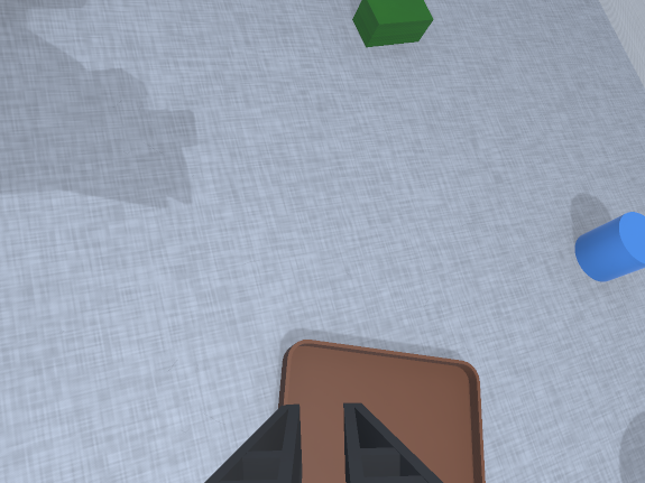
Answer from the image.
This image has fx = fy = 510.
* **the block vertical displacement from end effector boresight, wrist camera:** Up by 170 mm.
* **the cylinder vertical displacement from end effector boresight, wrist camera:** Up by 6 mm.
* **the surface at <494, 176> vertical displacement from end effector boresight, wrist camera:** Up by 54 mm.
